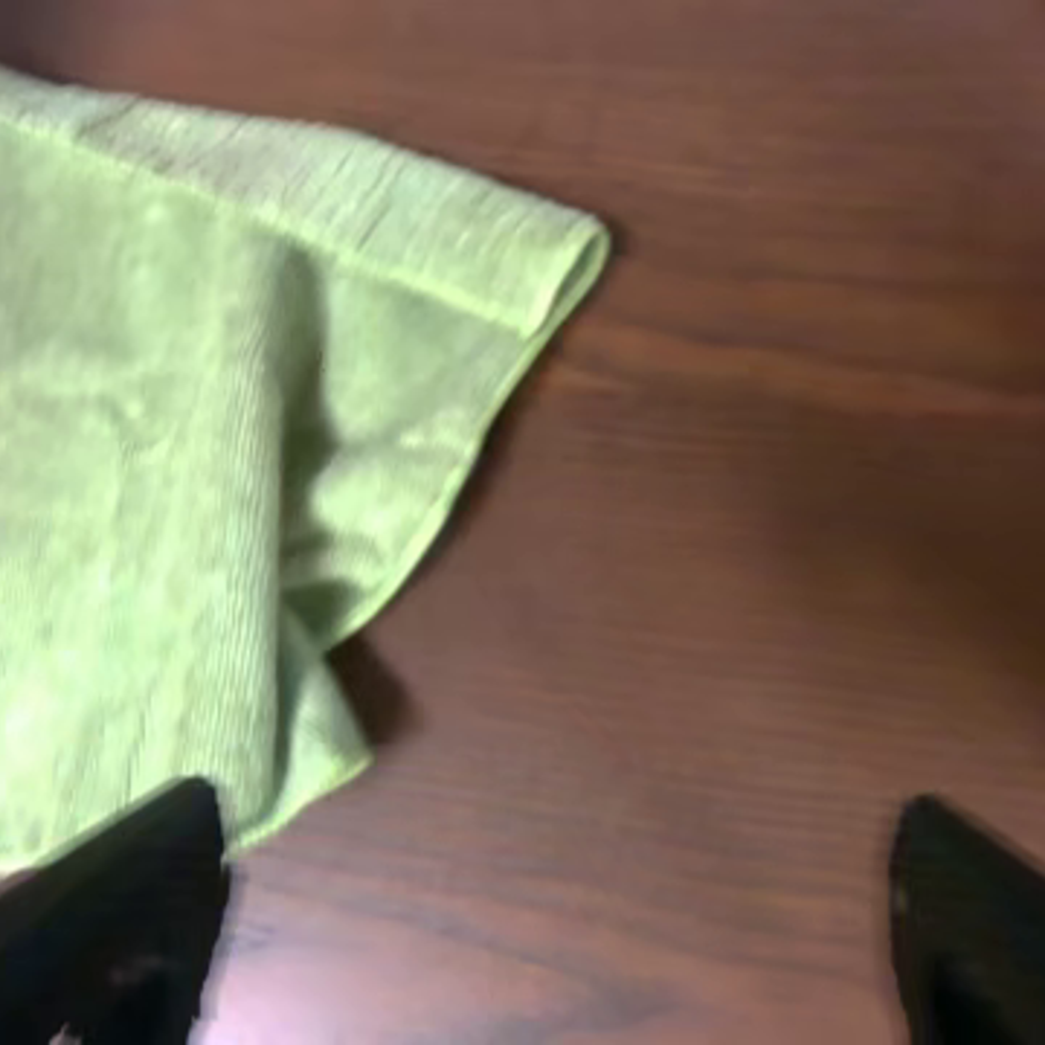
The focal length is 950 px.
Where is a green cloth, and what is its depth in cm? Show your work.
Location: (166, 320)
Endpoints: (18, 865), (200, 111)
Size in the image = sqrt((200 - 18)**2 + (865 - 111)**2) = 776 px
Physical size ~ 26.0 cm
Distance from the camera = focal length * physical size / size in the image = 950 * 26.0 / 776 = 31.8 cm
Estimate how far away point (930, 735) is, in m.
0.275
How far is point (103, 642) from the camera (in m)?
0.288
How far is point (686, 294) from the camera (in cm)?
31.8
